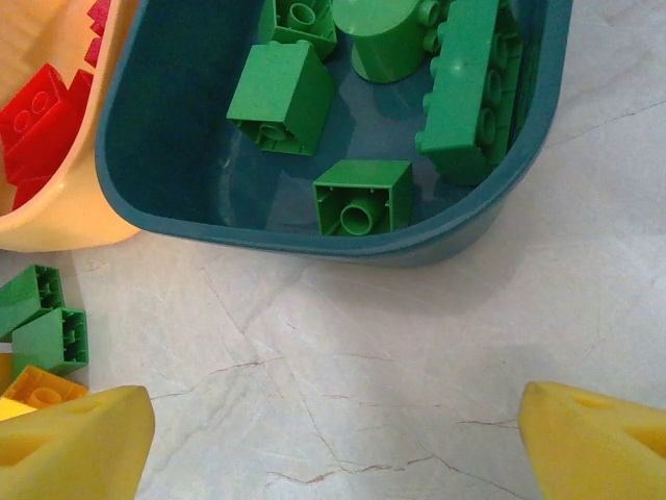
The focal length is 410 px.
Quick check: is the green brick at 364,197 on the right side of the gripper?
yes
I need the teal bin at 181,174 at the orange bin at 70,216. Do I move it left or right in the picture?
left
